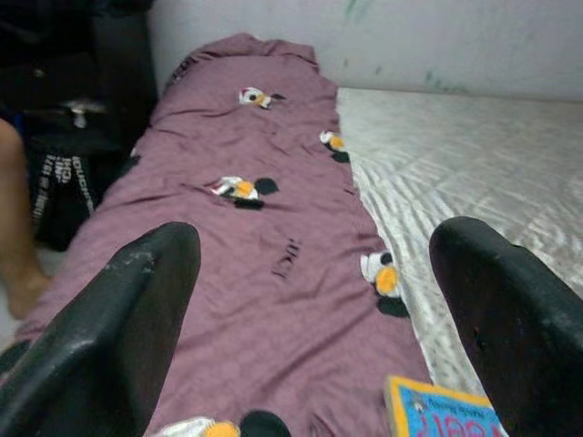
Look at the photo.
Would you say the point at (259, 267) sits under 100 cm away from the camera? Yep.
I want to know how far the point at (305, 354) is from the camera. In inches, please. About 16.4 in from the camera.
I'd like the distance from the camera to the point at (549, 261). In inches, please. Around 24.0 in.
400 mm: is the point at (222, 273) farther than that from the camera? Yep.
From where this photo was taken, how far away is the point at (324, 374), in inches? Maybe 15.7 in.
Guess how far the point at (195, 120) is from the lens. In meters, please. That's 0.911 m.
